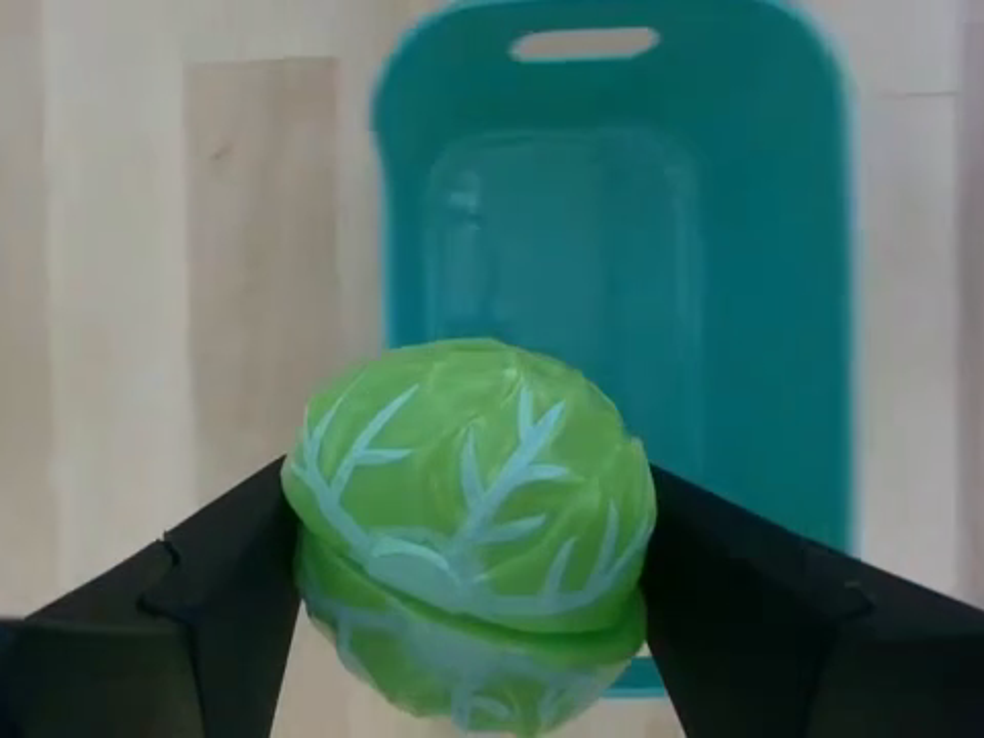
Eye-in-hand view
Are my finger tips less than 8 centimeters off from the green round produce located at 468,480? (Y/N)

Y

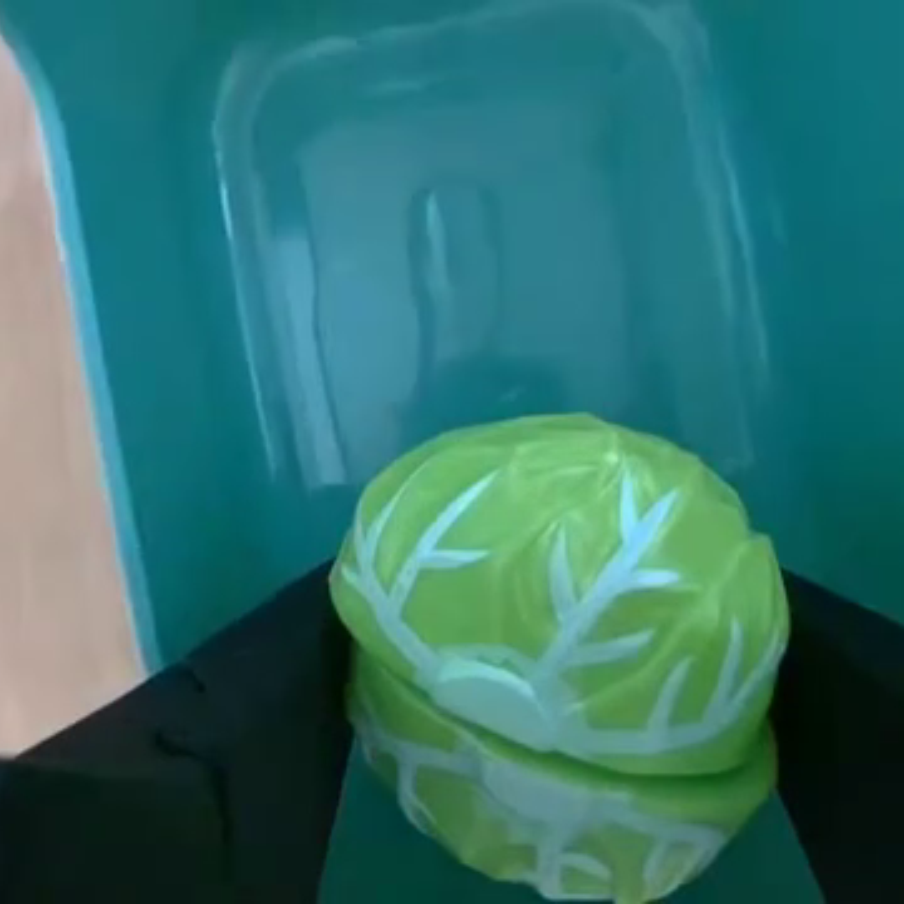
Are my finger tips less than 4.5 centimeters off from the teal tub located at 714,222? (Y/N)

N

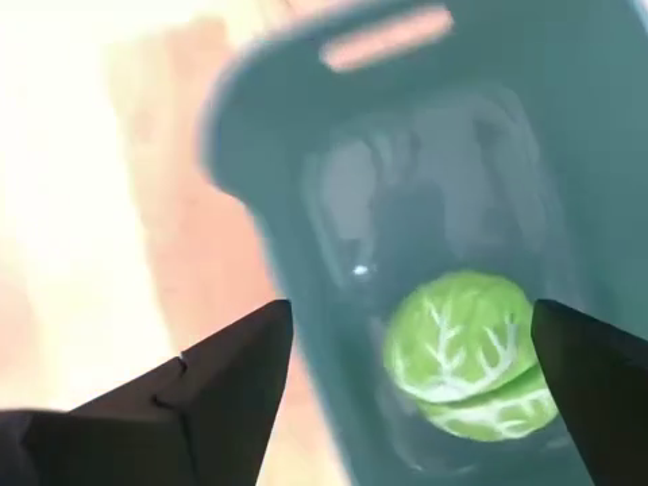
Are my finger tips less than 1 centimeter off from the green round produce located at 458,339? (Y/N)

N

